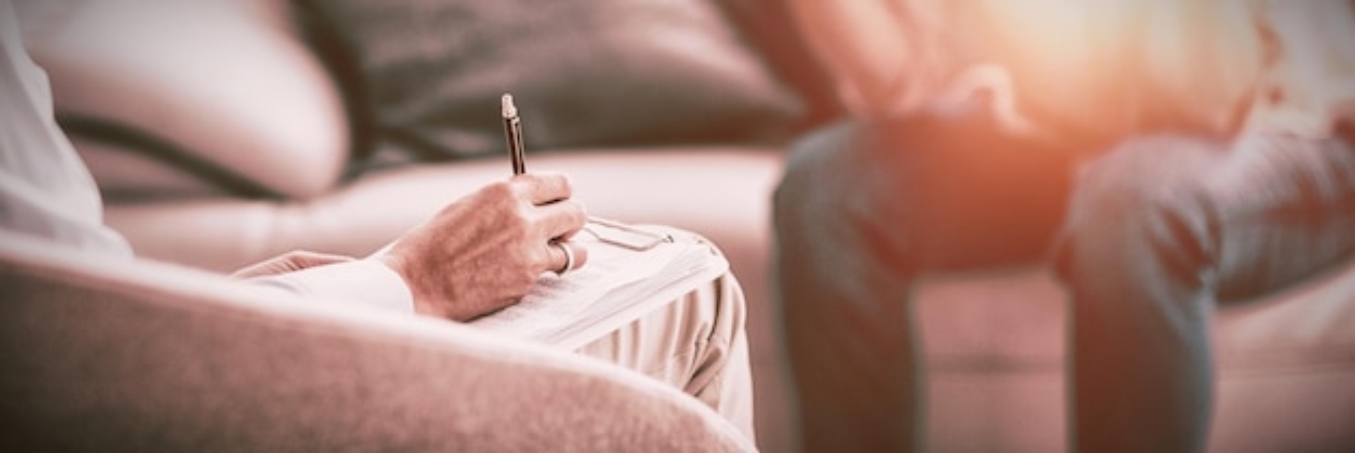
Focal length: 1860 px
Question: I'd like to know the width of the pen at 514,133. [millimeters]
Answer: 9 mm

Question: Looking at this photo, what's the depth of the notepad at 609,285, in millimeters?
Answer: 1003 mm

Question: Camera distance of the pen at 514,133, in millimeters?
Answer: 1076 mm

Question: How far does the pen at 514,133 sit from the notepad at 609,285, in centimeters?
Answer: 12.6 cm

